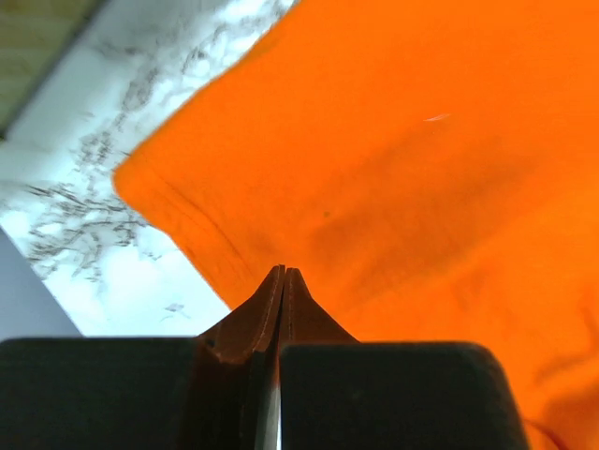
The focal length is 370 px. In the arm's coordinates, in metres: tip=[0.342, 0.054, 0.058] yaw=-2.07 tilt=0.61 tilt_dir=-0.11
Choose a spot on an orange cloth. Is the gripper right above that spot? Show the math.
Orange cloth: at (400, 150)
Spot straight below the gripper: (309, 243)
Offset right in the picture ≈ 0.042 m
Offset up in the picture ≈ 0.047 m
Picture right, in the arm's axes = (cos(yaw), sin(yaw)) = (cos(-2.07), sin(-2.07)) = (-0.479, -0.878)
Picture up, in the arm's axes = (-sin(yaw), cos(yaw)) = (0.878, -0.479)
Move = offset right × picture right + offset up × picture up = 0.042 × (-0.479, -0.878) + 0.047 × (0.878, -0.479) = (0.021, -0.059) m
New position = tip + move = (0.342, 0.054) + (0.021, -0.059) = (0.363, -0.005) m
Length of the move = √(0.021² + (-0.059)²) = 0.063 m
Lined up (within 0.02 m)? 0.063 ≥ 0.02, so no
